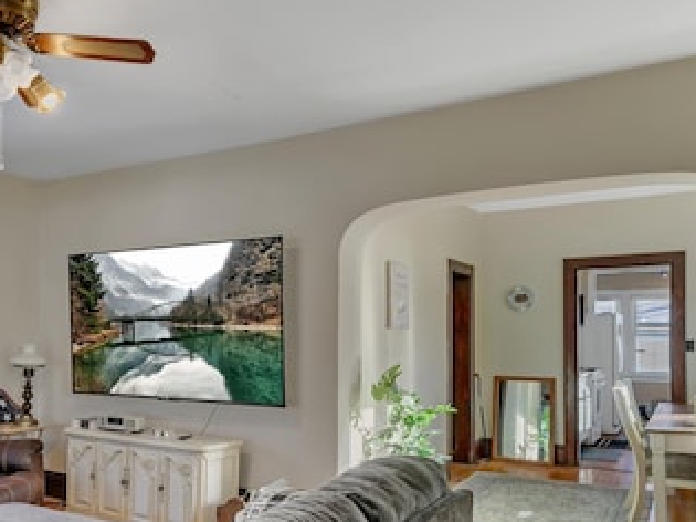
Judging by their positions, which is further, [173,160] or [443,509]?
[173,160]

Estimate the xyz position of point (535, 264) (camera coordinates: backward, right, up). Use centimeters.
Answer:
(-717, 180, -7)

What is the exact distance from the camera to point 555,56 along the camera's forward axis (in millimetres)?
3335

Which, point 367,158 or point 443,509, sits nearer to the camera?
point 443,509

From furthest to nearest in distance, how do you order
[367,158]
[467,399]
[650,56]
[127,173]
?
[467,399] → [127,173] → [367,158] → [650,56]

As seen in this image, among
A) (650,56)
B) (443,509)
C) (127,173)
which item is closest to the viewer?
(443,509)

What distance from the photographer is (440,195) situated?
387cm

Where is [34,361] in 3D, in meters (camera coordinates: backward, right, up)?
(-4.62, -2.31, -0.73)

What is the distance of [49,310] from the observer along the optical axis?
5088 millimetres

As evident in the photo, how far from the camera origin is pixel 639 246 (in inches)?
268

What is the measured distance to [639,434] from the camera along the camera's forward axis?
14.9 feet

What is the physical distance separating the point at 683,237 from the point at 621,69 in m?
3.65

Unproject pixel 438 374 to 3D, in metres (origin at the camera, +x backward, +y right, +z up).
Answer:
(-6.29, 0.79, -1.05)

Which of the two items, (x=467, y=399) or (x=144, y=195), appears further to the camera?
(x=467, y=399)

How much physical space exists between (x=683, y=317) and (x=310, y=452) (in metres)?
4.10

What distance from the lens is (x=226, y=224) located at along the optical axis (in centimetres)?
447

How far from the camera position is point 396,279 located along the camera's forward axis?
5.28 metres

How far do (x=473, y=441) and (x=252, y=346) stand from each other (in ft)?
10.7

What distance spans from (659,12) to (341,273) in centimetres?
194

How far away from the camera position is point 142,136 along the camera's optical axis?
164 inches

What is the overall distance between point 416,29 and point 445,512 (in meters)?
1.93

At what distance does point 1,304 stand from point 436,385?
3796 mm

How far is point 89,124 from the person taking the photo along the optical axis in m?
3.89
